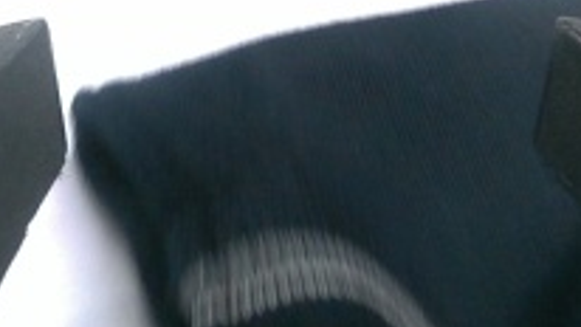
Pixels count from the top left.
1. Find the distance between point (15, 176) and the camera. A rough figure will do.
Looks like 9 centimeters.
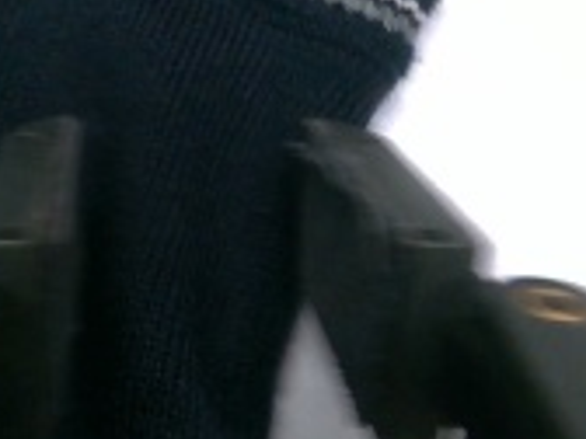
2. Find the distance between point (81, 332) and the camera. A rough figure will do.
Looks like 9 centimeters.
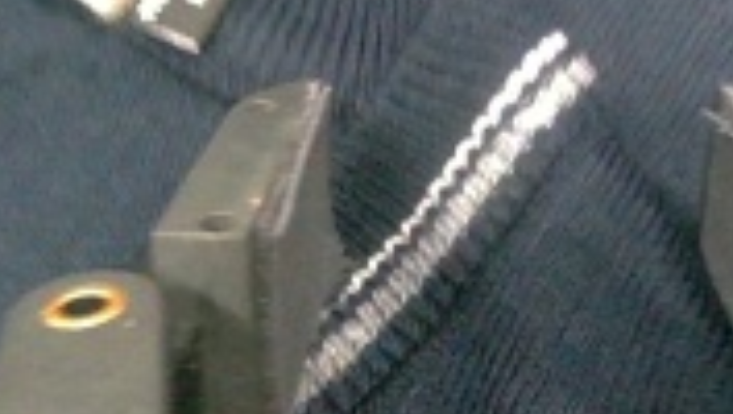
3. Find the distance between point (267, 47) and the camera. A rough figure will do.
Looks like 11 centimeters.
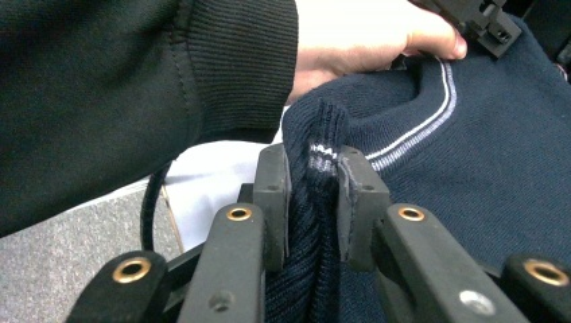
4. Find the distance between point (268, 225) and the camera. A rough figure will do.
Looks like 8 centimeters.
